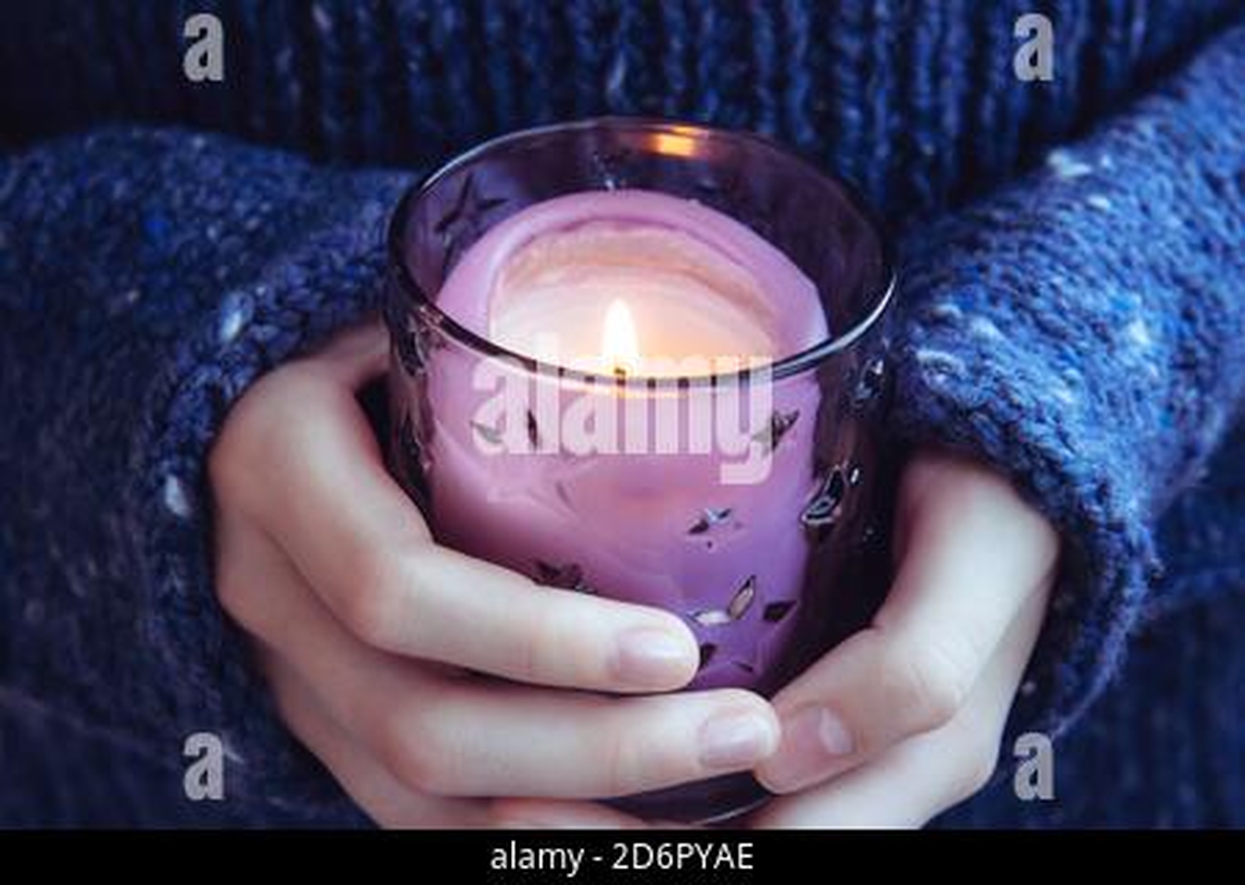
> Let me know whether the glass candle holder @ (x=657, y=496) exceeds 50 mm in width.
yep
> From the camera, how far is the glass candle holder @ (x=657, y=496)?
409 mm
